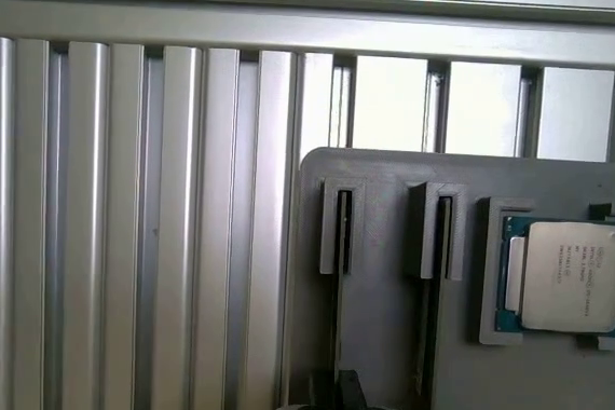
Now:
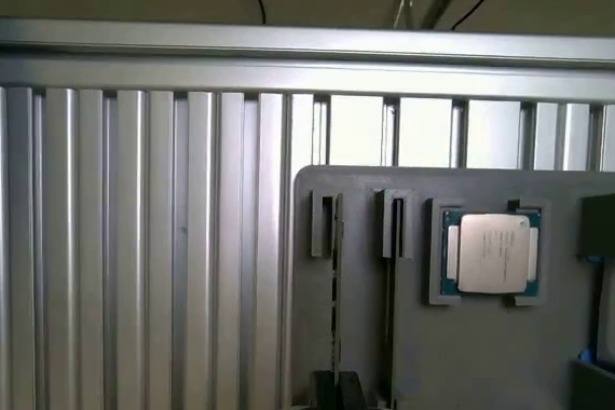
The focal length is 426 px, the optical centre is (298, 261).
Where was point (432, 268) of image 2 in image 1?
[485, 293]
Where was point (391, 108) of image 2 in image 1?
[436, 76]
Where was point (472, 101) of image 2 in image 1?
[548, 70]
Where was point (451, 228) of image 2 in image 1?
[514, 239]
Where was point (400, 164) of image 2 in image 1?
[447, 150]
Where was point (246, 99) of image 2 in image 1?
[242, 58]
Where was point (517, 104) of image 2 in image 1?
[610, 74]
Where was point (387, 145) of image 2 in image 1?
[430, 124]
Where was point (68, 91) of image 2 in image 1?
[3, 40]
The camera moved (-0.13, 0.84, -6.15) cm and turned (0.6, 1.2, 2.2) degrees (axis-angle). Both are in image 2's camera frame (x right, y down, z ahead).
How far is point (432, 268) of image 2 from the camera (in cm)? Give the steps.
In image 1: (485, 293)
Lens distortion: small
With the camera's turn undone = (485, 293) rotated by (-0.6, -1.2, -2.2) degrees = (476, 290)
Disparity in x = 476 − 432 = 44 px
Pixels from centre = 476 − 298 = 178 px
Depth = (focal length × move right − pixels from centre × move ahead) ÷ disparity = (426 × (-0.13) − 178 × (-6.15)) ÷ 44 = (-55.38 − (-1094.7)) ÷ 44 = 1039.32 ÷ 44 = 23.6 cm
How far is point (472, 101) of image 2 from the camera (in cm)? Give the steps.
In image 1: (548, 70)
Lens distortion: small
With the camera's turn undone = (548, 70) rotated by (-0.6, -1.2, -2.2) degrees = (528, 68)
Disparity in x = 528 − 472 = 56 px
Pixels from centre = 528 − 298 = 230 px
Depth = (focal length × move right − pixels from centre × move ahead) ÷ disparity = (426 × (-0.13) − 230 × (-6.15)) ÷ 56 = (-55.38 − (-1414.5)) ÷ 56 = 1359.12 ÷ 56 = 24.3 cm
